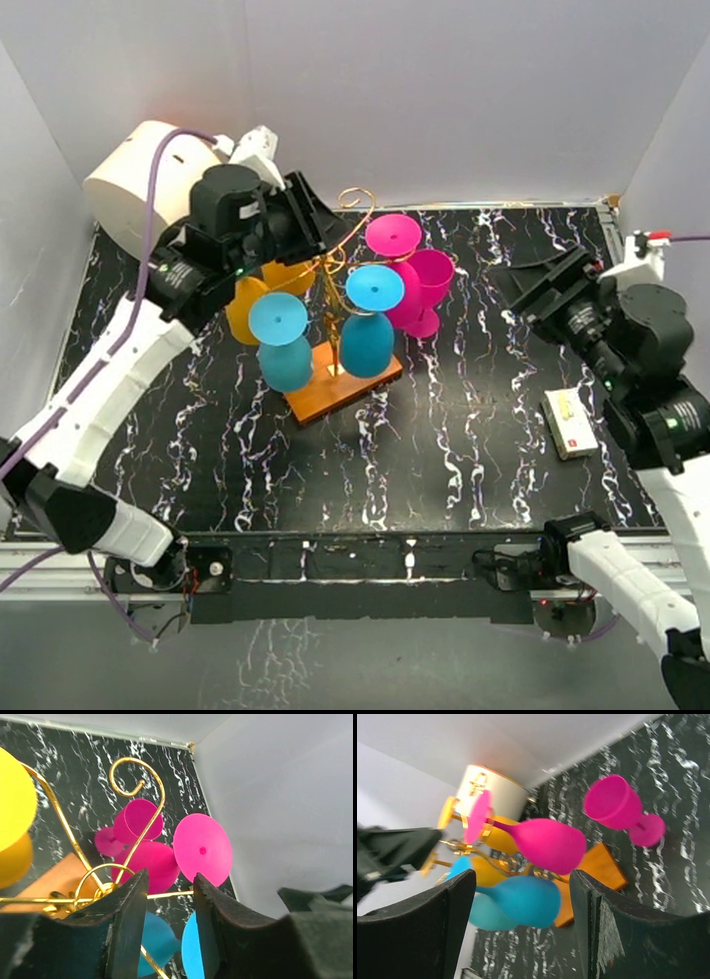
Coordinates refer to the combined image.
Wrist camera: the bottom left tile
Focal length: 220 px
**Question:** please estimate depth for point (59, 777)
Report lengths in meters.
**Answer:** Approx. 0.489 meters.

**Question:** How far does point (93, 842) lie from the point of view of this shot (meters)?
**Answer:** Approx. 0.501 meters.

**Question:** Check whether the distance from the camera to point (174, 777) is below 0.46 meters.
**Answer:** No.

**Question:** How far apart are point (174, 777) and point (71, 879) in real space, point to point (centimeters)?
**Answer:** Approx. 47.1 centimeters.

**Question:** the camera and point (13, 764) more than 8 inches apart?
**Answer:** No.

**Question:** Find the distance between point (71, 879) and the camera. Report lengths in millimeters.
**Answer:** Approx. 435 millimeters.

